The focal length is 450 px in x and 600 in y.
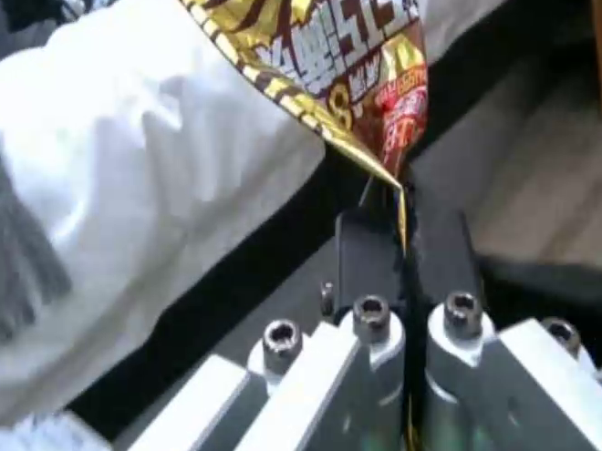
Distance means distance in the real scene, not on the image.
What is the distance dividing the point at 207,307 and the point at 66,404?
0.18 m

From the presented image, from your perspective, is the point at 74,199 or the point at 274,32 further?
the point at 74,199

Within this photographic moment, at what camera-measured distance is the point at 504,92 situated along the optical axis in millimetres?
1025

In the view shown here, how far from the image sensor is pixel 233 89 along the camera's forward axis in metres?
0.55

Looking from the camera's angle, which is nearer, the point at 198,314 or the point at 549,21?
the point at 198,314

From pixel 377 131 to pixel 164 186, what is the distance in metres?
0.44

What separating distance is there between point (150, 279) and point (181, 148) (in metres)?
0.12

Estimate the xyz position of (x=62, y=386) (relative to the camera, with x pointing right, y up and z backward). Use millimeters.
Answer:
(-265, -135, -532)

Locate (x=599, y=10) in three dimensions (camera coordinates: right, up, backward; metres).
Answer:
(0.653, 0.353, -0.886)

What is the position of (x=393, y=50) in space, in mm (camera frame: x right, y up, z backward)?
(31, 44, -143)

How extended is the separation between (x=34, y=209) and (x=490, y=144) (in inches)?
34.58

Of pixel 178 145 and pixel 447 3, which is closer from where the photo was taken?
pixel 178 145

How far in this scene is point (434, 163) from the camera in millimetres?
835

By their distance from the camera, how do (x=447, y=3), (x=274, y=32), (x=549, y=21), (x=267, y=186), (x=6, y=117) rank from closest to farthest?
1. (x=274, y=32)
2. (x=6, y=117)
3. (x=267, y=186)
4. (x=447, y=3)
5. (x=549, y=21)

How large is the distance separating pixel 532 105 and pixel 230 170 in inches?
37.64

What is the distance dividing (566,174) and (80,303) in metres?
0.92

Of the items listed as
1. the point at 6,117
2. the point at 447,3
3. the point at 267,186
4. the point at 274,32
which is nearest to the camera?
the point at 274,32

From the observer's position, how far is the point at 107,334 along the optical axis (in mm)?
539

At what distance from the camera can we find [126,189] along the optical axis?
20.37 inches

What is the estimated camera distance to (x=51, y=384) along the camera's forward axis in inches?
20.62

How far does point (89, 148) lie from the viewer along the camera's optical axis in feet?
1.64

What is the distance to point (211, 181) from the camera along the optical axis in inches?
22.13

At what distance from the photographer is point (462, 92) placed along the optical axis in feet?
2.82
